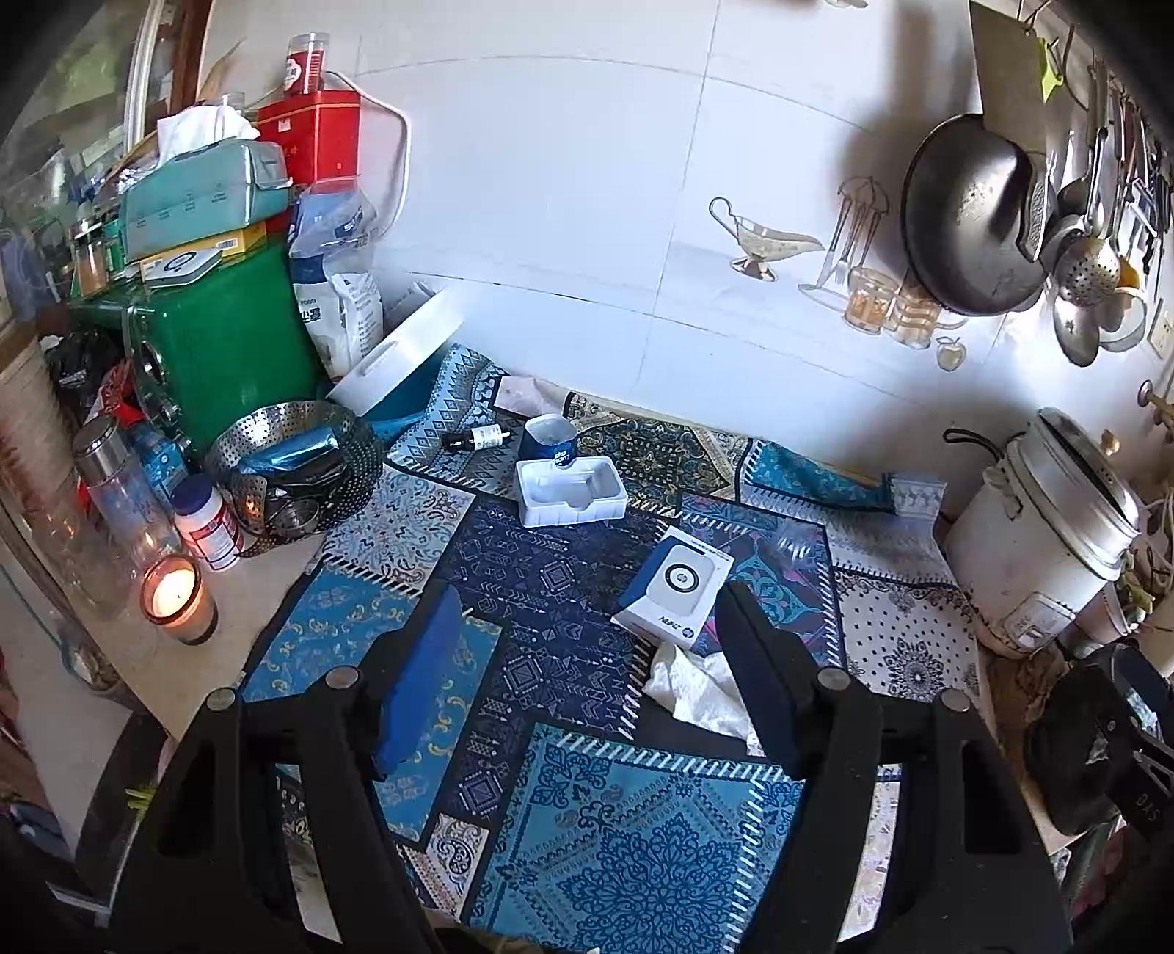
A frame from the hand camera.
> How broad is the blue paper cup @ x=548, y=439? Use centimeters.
about 6.1 centimeters
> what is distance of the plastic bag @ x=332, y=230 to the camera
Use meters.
about 0.361 meters
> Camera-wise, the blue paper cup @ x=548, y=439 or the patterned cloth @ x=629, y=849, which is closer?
the patterned cloth
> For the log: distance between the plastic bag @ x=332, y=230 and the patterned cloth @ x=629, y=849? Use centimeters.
about 60.9 centimeters
